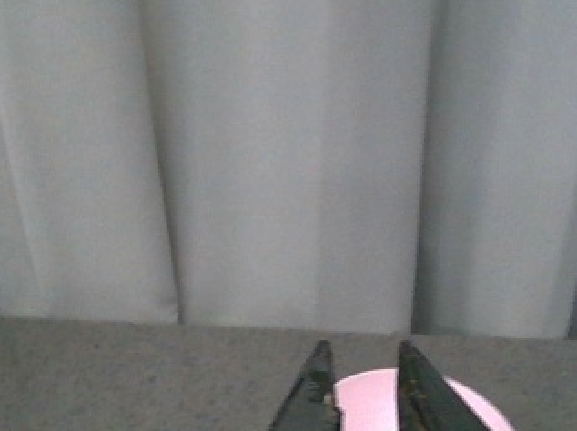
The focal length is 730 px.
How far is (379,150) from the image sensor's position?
1.471 feet

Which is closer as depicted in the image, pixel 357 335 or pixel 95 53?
pixel 95 53

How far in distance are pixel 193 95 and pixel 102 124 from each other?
0.059 m

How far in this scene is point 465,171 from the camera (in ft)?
1.601

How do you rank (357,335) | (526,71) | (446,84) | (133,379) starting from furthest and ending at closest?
(357,335) → (133,379) → (446,84) → (526,71)

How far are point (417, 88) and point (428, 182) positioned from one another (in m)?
0.086

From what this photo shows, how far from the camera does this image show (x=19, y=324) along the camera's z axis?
54.1 cm

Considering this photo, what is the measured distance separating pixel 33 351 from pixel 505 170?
348 millimetres

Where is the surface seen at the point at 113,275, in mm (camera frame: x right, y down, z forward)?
(-123, 42, 514)

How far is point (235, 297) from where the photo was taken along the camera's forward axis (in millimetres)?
535

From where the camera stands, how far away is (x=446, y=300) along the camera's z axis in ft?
1.789

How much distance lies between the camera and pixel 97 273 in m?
0.514

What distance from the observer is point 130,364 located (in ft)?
1.650

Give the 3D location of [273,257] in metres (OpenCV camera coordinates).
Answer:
(-0.010, 0.029, 0.505)

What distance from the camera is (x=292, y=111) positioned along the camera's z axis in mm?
438

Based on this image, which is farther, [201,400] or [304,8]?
[201,400]

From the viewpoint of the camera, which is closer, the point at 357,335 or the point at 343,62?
the point at 343,62

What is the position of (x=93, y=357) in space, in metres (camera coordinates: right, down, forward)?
(-0.136, 0.099, 0.509)

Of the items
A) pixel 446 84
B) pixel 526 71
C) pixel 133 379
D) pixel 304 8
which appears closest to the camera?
pixel 304 8

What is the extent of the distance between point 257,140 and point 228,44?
2.51 inches

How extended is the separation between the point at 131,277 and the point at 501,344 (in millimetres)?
267

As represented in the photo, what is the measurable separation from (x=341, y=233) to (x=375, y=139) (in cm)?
7.1

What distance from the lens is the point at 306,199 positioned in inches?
18.50
